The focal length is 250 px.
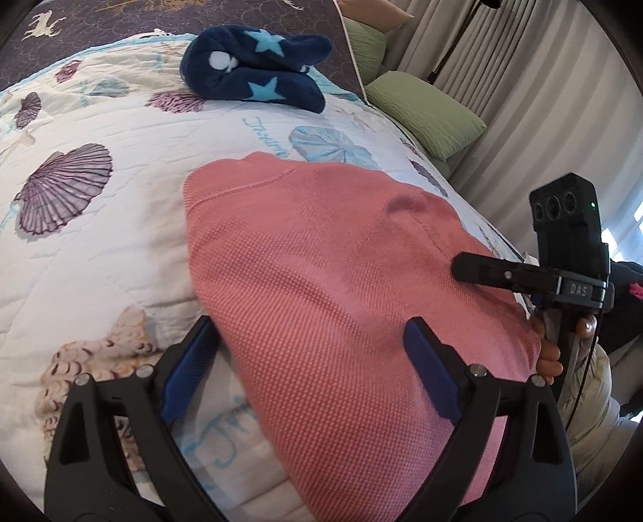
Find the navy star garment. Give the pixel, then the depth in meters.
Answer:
(257, 66), 0.244 meters

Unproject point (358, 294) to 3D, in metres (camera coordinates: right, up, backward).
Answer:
(0.022, -0.019, -0.109)

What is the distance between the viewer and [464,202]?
1.718 feet

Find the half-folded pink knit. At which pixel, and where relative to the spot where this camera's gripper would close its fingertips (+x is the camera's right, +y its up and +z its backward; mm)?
(342,289), offset (14, 19, 25)

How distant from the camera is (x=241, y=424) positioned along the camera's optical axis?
0.259ft

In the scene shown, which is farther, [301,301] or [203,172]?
[203,172]

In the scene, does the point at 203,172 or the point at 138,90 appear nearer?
the point at 203,172

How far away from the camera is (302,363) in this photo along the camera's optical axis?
7.6cm

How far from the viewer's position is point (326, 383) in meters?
0.07

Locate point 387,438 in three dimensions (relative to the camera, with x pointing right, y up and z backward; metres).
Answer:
(0.027, -0.064, -0.065)

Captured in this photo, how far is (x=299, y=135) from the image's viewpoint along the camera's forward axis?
24.7 cm

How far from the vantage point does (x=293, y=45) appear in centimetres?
22.7

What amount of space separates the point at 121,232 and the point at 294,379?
0.406ft

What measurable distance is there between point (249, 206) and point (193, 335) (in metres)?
0.06

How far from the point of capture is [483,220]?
51.6 centimetres

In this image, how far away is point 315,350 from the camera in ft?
0.26

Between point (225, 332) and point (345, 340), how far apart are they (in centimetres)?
4.5

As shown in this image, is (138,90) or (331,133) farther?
(138,90)

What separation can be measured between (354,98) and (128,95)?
0.69 metres
